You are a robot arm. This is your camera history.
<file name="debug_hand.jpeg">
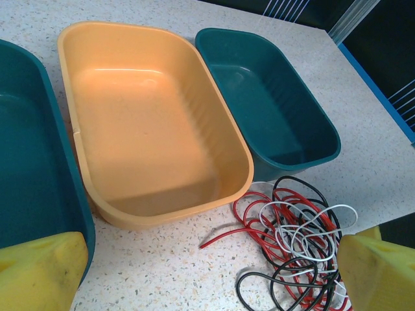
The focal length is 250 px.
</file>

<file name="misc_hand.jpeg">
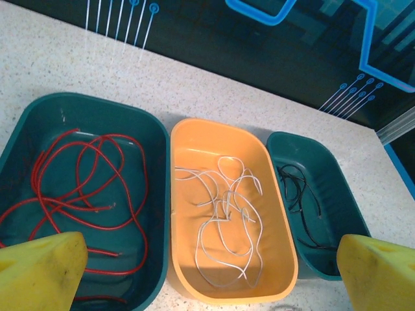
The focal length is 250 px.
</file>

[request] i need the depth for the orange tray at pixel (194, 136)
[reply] about 393 millimeters
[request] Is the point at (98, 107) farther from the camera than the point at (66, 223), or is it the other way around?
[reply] the point at (98, 107)
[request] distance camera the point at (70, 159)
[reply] about 323 millimeters
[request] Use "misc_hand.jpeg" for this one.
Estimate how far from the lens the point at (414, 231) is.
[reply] about 574 millimeters
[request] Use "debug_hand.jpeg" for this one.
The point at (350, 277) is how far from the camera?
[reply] about 85 millimeters
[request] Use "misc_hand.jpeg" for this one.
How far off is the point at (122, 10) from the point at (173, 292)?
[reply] about 476 millimeters
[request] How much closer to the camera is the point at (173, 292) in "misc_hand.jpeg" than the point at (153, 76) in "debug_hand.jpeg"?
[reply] 67 millimeters
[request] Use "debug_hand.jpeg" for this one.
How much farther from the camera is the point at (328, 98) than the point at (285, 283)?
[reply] about 268 millimeters
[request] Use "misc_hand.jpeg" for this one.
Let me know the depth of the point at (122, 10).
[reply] about 464 millimeters
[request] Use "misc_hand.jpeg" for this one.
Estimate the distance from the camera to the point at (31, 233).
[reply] about 261 millimeters
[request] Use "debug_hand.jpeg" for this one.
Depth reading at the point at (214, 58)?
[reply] about 414 millimeters
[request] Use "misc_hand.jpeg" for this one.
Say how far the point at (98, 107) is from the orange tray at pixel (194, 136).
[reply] about 143 millimeters
